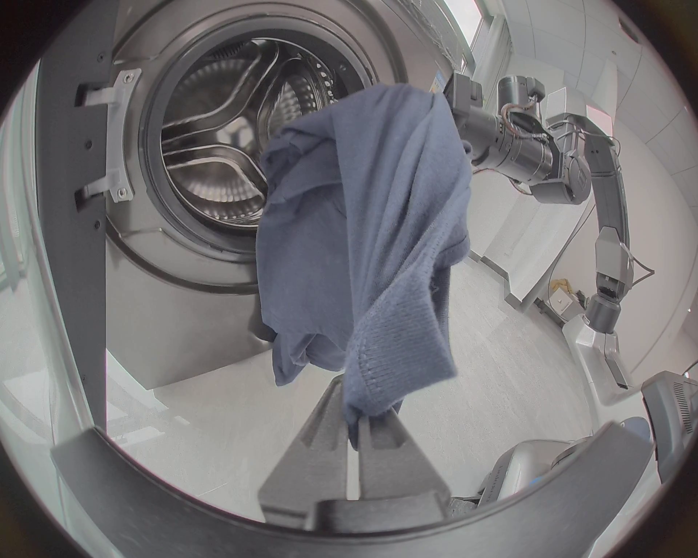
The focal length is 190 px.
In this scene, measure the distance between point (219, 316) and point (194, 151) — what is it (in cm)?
37.8

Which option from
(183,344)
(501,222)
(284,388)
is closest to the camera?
(183,344)

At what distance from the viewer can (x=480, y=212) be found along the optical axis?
1923 millimetres

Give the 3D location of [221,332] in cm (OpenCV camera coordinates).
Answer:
(-23.9, 10.2, 30.8)

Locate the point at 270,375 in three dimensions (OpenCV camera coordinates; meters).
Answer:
(-0.185, 0.230, 0.397)

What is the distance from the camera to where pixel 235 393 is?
0.333 m

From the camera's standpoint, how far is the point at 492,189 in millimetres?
1724

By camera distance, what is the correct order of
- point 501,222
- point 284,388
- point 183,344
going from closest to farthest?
point 183,344 < point 284,388 < point 501,222

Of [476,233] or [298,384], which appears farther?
[476,233]

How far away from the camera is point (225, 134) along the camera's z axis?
316 mm

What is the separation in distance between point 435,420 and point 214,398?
554 millimetres

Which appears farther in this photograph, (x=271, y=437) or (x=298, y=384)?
(x=298, y=384)

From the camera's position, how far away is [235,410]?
306 mm

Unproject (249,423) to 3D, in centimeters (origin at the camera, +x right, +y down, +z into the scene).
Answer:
(-20.1, 29.7, 29.7)

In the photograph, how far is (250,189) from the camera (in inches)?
17.85

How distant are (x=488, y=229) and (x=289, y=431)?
2605 mm

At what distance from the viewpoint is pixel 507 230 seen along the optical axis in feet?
6.142

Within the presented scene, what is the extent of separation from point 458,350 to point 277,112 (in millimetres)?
987

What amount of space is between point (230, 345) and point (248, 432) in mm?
184

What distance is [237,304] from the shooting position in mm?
295

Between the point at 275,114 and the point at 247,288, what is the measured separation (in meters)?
0.420

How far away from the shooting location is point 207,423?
26.0 centimetres
